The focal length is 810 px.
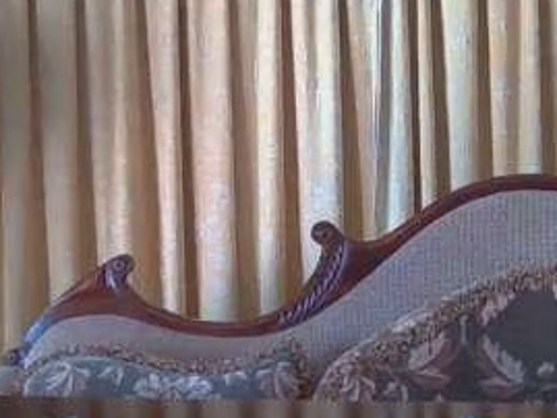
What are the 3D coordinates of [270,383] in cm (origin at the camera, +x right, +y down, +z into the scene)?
(-2.0, 41.3, 189.8)

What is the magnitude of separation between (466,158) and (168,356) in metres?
1.201

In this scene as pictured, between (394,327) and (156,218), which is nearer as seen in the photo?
(394,327)

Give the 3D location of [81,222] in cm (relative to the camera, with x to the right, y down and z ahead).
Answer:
(-68.0, 4.8, 277.3)

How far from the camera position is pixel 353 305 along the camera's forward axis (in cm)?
209.8

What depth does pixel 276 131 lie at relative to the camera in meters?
2.662

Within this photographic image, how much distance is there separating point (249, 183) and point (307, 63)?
0.431 metres

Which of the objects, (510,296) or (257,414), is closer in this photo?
(257,414)

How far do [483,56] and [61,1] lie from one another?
1.410 m

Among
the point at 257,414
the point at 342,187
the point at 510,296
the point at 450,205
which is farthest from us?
the point at 342,187

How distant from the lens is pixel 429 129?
2.642 meters

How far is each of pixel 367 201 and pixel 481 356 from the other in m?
0.931

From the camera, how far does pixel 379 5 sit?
2617 millimetres

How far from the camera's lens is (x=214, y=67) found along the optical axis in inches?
105.51

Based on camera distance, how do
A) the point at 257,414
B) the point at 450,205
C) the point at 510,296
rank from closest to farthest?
the point at 257,414 → the point at 510,296 → the point at 450,205

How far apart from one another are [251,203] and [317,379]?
0.883 metres

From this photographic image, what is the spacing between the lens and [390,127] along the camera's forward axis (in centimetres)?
261.8

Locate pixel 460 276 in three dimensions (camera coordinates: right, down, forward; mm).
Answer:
(445, 167, 2011)

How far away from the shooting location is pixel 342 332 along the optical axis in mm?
2071

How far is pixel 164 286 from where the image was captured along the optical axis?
8.946ft

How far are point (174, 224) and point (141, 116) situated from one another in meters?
0.380

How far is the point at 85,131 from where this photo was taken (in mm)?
2762
